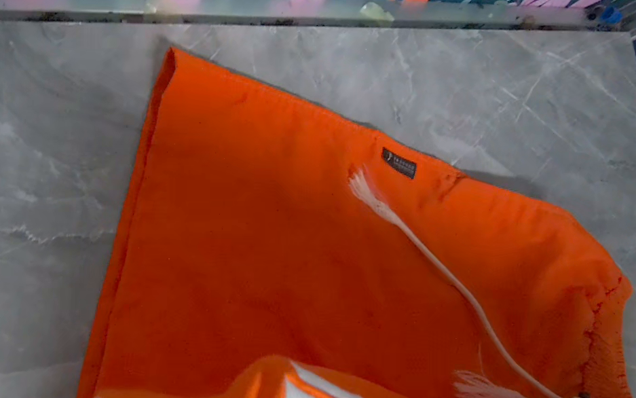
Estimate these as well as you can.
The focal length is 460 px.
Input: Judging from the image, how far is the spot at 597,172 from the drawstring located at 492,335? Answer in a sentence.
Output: The distance is about 244 millimetres.
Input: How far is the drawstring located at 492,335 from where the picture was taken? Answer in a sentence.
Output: That's 440 millimetres.
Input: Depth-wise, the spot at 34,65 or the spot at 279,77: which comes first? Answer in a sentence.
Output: That's the spot at 34,65.
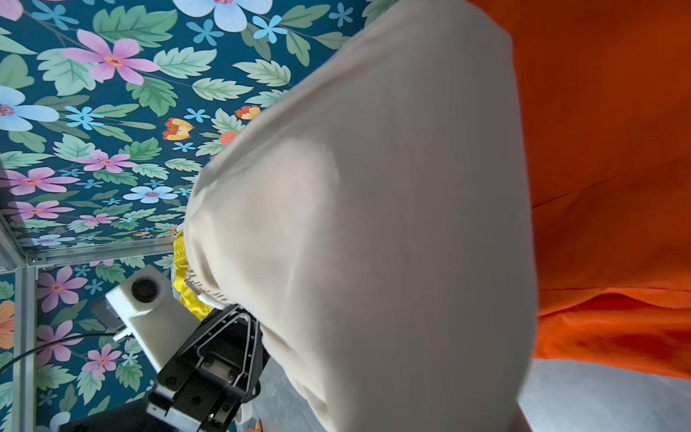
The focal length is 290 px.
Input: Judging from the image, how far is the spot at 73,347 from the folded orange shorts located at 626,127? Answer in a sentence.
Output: The distance is about 1133 millimetres.
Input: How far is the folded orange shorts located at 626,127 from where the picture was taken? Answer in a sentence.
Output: That's 161 millimetres.
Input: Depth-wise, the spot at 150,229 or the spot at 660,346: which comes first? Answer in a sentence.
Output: That's the spot at 660,346.
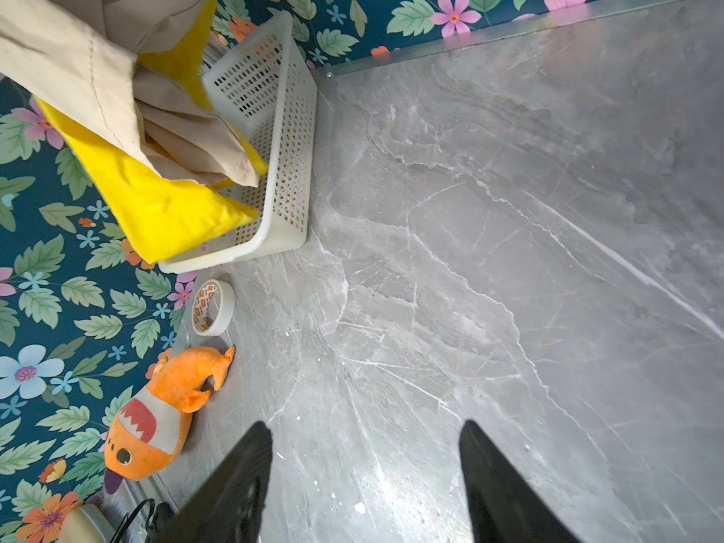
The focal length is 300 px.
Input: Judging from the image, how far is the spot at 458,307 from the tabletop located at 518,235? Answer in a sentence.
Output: The distance is about 86 millimetres.
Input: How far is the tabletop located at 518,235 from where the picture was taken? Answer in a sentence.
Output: That's 293 millimetres.
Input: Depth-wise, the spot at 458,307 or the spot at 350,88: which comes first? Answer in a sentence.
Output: That's the spot at 458,307.
